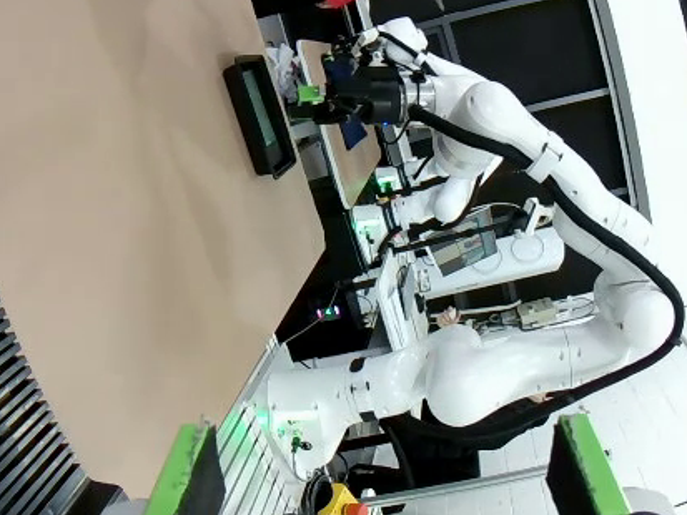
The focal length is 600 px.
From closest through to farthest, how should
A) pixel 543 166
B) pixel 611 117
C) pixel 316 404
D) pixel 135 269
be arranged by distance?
pixel 135 269 < pixel 543 166 < pixel 316 404 < pixel 611 117

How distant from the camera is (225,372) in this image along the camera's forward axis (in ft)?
2.087

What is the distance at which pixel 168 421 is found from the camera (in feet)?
1.654

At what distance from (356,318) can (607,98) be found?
10.215 ft

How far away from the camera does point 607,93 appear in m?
4.479

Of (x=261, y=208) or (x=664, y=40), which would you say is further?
(x=664, y=40)

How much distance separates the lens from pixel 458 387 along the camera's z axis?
929 millimetres

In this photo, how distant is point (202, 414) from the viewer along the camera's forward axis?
1.845 feet

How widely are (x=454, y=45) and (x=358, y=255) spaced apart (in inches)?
122.51

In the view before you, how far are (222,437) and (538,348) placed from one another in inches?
20.15

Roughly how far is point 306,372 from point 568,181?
554 millimetres

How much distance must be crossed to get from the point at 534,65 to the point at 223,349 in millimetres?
4521

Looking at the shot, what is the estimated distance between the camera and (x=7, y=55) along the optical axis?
1.274ft

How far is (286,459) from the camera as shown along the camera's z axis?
1.000 metres

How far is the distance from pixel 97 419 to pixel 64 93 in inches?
10.41

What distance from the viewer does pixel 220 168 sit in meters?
0.756

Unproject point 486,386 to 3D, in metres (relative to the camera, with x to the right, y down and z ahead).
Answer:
(0.225, 0.204, 0.920)

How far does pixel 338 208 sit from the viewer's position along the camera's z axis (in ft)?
6.756

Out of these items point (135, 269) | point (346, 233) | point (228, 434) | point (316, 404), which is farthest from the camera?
point (346, 233)

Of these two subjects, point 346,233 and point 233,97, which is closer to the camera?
point 233,97

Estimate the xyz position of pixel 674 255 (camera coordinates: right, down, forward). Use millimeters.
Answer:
(2851, -27, 4666)

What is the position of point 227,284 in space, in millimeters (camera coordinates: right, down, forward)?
(-136, 32, 696)

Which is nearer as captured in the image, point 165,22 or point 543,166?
point 165,22
